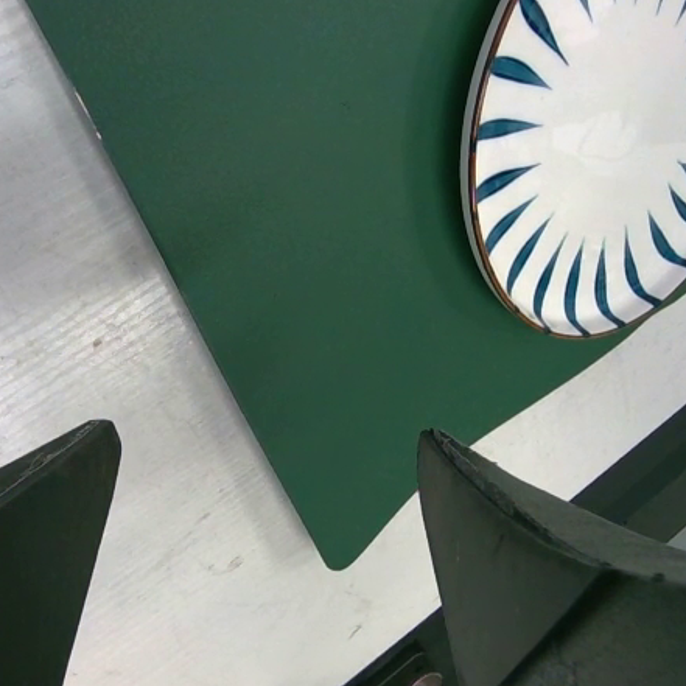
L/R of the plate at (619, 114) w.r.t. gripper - right
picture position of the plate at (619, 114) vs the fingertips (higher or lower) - higher
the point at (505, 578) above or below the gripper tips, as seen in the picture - below
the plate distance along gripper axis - 190 mm
